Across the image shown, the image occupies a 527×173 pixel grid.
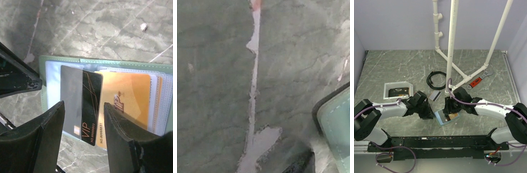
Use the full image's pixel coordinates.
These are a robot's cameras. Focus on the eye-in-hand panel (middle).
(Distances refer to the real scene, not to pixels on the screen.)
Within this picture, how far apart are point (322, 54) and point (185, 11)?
48mm

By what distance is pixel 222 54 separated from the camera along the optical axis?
0.334ft

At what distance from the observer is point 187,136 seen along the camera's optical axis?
4.44 inches

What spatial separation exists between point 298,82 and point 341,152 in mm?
47

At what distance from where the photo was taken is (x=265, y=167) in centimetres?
13.8

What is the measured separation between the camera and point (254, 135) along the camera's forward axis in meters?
0.125

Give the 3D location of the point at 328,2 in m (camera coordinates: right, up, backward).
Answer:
(0.021, 0.027, -0.107)

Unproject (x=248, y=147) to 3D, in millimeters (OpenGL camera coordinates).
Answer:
(-5, -23, -128)

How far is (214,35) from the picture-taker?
0.098 metres

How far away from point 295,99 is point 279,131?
1.5cm

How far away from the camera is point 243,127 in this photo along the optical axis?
4.77 inches

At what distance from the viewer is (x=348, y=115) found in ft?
0.444

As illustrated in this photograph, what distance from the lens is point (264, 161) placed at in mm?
136

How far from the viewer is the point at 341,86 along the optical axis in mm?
131

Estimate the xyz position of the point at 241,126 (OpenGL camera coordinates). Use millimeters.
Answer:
(-7, -14, -121)
